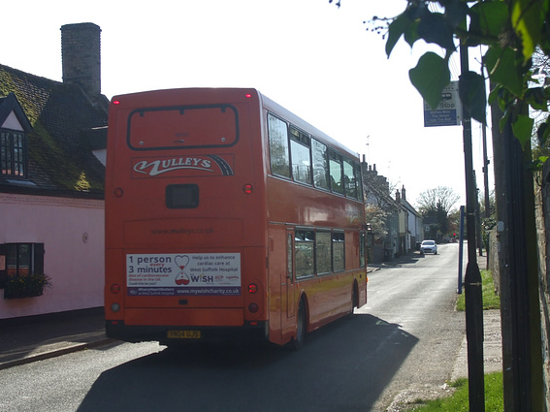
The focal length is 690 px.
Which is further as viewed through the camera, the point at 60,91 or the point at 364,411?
the point at 60,91

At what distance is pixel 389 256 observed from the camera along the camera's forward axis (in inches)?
2664

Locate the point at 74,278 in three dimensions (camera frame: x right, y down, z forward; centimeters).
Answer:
(-589, 214, 2021)

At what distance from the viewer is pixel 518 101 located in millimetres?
2971

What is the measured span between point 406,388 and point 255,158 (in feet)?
13.2

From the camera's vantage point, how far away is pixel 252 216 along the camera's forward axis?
10605mm

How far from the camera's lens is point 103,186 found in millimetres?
22218

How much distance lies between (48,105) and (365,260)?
12.5m

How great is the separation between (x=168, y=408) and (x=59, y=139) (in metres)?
16.6

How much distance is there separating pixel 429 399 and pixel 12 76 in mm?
19678

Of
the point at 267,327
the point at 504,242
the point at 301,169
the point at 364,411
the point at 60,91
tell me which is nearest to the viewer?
the point at 504,242

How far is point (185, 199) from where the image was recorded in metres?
10.9

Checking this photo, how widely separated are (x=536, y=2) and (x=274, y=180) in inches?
369

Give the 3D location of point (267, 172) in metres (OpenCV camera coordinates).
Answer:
(-0.12, -0.53, 10.82)

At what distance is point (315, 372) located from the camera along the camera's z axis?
10.6 metres

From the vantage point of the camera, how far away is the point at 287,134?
488 inches

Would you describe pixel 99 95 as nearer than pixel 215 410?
No

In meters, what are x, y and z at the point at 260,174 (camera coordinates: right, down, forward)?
(-0.22, -0.48, 10.62)

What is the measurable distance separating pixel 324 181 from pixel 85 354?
5980 mm

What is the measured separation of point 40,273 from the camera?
1852 cm

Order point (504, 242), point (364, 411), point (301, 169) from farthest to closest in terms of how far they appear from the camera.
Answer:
point (301, 169)
point (364, 411)
point (504, 242)

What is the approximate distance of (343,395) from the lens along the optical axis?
29.5 ft

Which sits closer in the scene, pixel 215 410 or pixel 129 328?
pixel 215 410
